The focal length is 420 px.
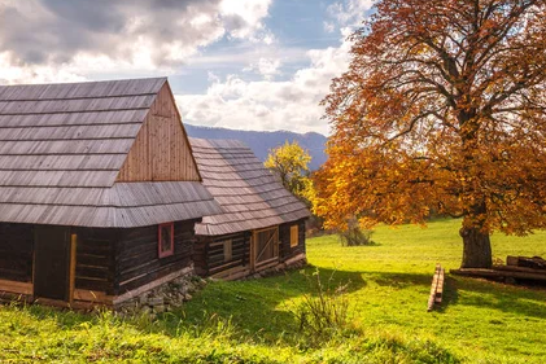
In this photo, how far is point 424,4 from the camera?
51.4ft

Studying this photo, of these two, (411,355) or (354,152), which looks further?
(354,152)

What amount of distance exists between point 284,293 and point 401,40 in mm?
10461

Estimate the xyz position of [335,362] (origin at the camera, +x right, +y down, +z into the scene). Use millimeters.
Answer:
(975, 2860, 6877)

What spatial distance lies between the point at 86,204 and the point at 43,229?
5.62ft

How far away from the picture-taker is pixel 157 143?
12112 millimetres

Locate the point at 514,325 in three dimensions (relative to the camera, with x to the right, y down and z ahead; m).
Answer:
(6.04, 3.59, 11.07)

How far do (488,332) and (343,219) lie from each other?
25.3 ft

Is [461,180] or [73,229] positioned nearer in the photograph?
[73,229]

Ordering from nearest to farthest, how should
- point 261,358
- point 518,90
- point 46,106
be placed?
point 261,358 → point 46,106 → point 518,90

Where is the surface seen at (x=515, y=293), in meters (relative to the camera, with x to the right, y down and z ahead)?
(7.90, 3.61, 14.33)

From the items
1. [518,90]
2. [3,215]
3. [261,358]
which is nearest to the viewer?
[261,358]

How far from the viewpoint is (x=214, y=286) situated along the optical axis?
43.5 feet

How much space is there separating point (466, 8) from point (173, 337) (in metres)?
15.3

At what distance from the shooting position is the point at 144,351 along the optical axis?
20.1 feet

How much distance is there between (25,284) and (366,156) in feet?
38.7

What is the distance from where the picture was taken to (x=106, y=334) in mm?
6854

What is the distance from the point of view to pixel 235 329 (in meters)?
9.51

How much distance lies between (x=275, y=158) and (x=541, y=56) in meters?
31.3

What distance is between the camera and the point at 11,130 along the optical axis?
12175 millimetres

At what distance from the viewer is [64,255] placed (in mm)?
10155

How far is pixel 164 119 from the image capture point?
12440mm

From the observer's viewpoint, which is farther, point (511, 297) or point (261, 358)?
point (511, 297)
